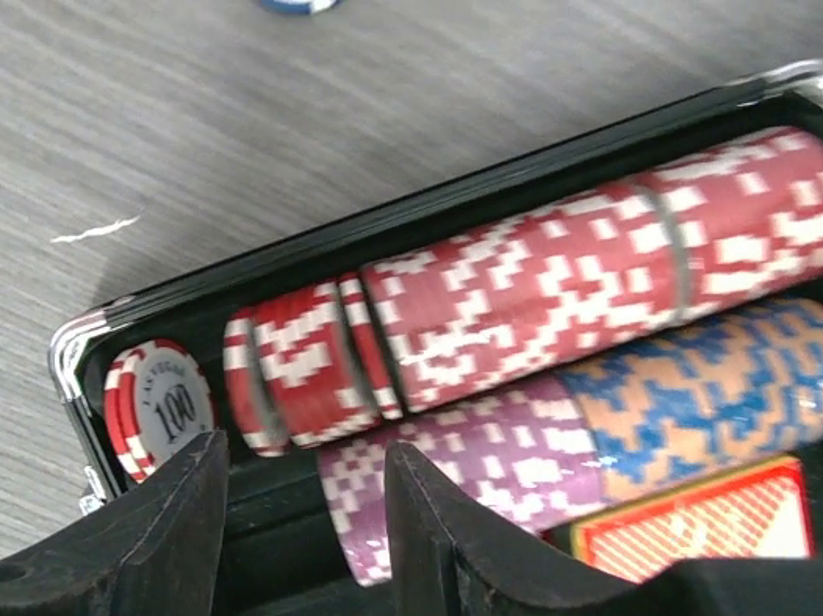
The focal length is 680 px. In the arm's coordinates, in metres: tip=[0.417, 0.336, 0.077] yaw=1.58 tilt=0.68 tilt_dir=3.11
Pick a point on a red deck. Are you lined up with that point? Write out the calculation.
Red deck: pixel (698, 522)
Where the gripper would land, going straight down: (300, 432)
Gap right in the image ≈ 0.115 m
Gap up in the image ≈ -0.034 m
Image right, in the arm's axes = (cos(yaw), sin(yaw)) = (cos(1.58), sin(1.58)) = (-0.009, 1.000)
Image up, in the arm's axes = (-sin(yaw), cos(yaw)) = (-1.000, -0.009)
Move = gap right × image right + gap up × image up = 0.115 × (-0.009, 1.000) + (-0.034) × (-1.000, -0.009) = (0.033, 0.115) m
Target = tip + move = (0.417, 0.336) + (0.033, 0.115) = (0.450, 0.451) m
Distance to move = √(0.033² + 0.115²) = 0.120 m
Lined up (within 0.02 m)? 0.120 ≥ 0.02, so no
